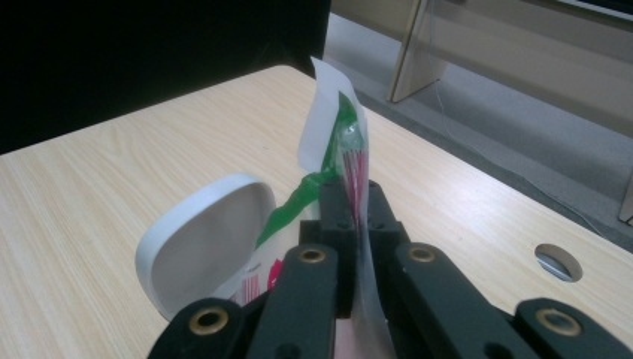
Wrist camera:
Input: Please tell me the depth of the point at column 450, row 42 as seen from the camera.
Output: 60.3 inches from the camera.
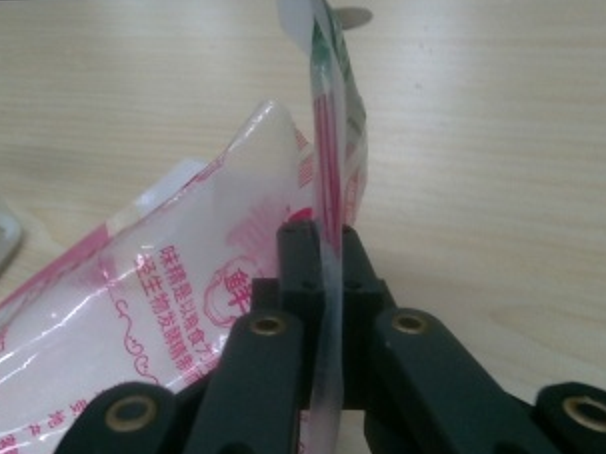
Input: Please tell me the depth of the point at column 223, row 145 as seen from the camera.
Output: 10.0 inches from the camera.
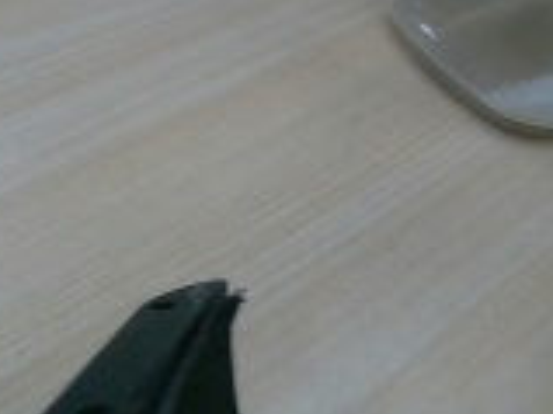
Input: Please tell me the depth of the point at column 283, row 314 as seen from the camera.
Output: 5.4 inches from the camera.
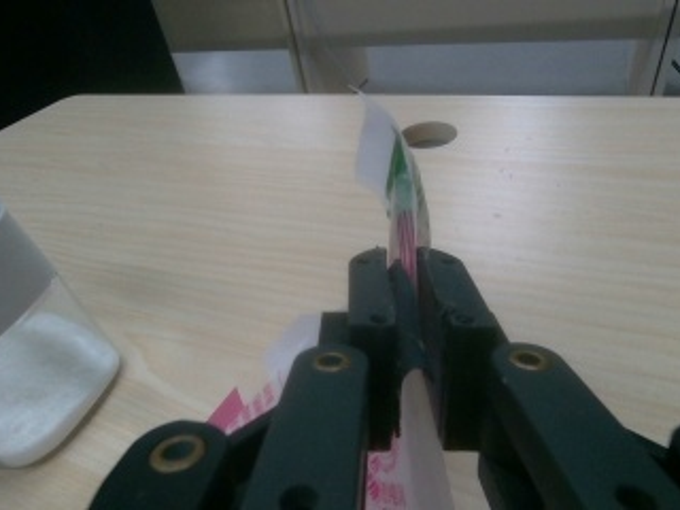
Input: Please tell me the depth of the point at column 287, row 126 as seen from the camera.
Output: 18.0 inches from the camera.
